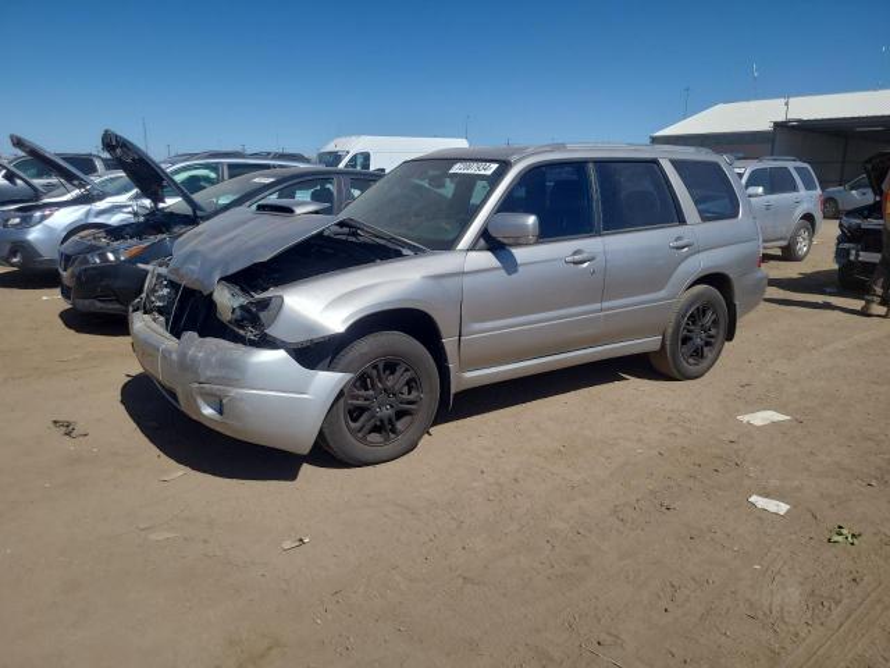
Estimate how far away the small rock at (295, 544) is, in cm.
334.4
